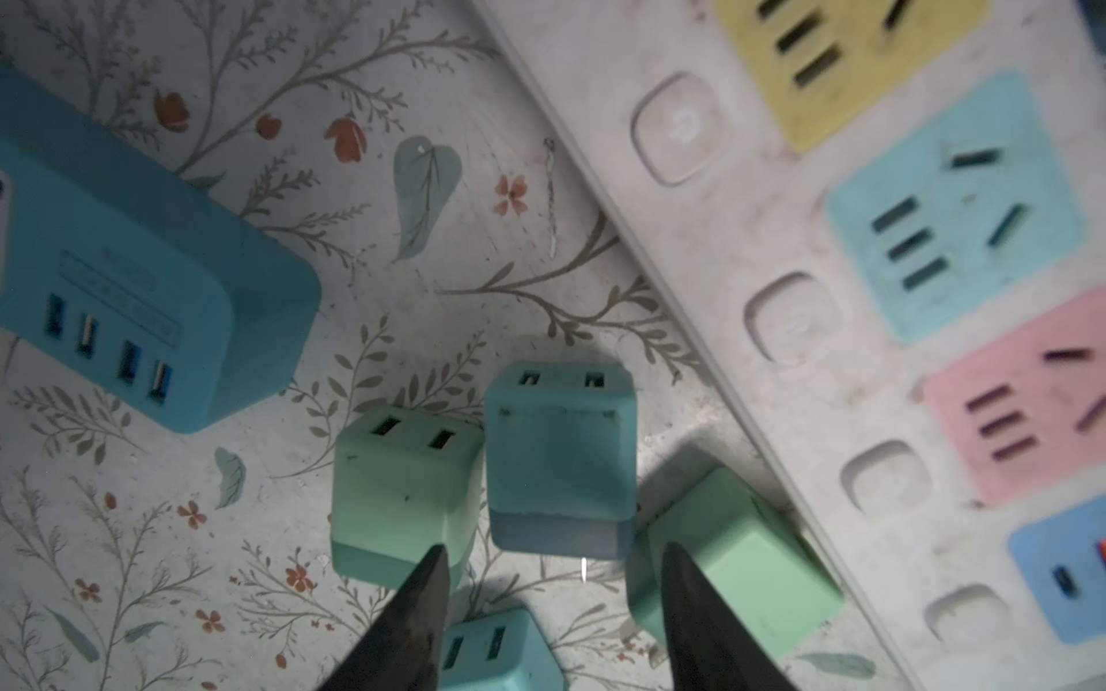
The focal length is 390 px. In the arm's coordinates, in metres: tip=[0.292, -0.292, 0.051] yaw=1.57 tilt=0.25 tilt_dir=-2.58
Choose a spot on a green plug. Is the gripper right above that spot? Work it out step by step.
Green plug: pixel (406, 497)
Where the gripper would land: (557, 529)
Error right in the picture ≈ -0.044 m
Error up in the picture ≈ 0.006 m
Picture right, in the arm's axes = (cos(yaw), sin(yaw)) = (cos(1.57), sin(1.57)) = (0.001, 1.000)
Picture up, in the arm's axes = (-sin(yaw), cos(yaw)) = (-1.000, 0.001)
Move = error right * picture right + error up * picture up = -0.044 * (0.001, 1.000) + 0.006 * (-1.000, 0.001) = (-0.006, -0.044) m
New position = tip + move = (0.292, -0.292) + (-0.006, -0.044) = (0.286, -0.336) m
Length of the move = sqrt((-0.006)^2 + (-0.044)^2) = 0.044 m
Lined up (within 0.02 m)? 0.044 >= 0.02, so no
